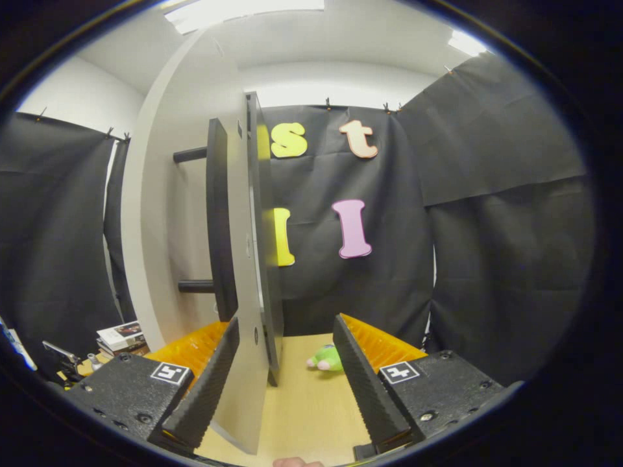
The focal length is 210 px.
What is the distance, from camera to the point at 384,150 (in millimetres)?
956

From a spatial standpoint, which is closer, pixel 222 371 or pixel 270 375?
pixel 222 371

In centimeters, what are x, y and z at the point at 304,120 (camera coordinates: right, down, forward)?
(-1.6, -70.9, 99.5)

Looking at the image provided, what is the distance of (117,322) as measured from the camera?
0.693 m

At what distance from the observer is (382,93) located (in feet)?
3.228

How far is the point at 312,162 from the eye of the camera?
0.992 m

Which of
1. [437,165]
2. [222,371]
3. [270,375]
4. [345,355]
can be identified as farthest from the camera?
[437,165]

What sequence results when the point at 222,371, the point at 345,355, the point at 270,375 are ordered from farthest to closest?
the point at 270,375 → the point at 345,355 → the point at 222,371

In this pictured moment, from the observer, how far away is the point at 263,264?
427 mm

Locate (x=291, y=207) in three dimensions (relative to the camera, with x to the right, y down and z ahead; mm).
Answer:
(-95, -138, 972)

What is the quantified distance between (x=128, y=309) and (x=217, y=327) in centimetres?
127.0

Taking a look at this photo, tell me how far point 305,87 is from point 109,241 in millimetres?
1631

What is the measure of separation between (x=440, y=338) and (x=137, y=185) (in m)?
1.233

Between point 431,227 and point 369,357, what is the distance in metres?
1.013

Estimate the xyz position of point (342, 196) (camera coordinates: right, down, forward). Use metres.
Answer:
(0.148, -0.195, 0.963)

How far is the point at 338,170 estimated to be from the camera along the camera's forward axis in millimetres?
973

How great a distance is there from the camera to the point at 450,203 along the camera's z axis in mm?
769

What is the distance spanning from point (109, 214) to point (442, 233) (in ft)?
5.897

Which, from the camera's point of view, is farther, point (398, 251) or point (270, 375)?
point (398, 251)

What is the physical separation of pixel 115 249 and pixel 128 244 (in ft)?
4.070

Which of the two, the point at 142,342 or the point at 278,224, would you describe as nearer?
the point at 142,342

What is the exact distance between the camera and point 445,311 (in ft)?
2.622

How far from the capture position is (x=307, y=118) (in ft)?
3.268
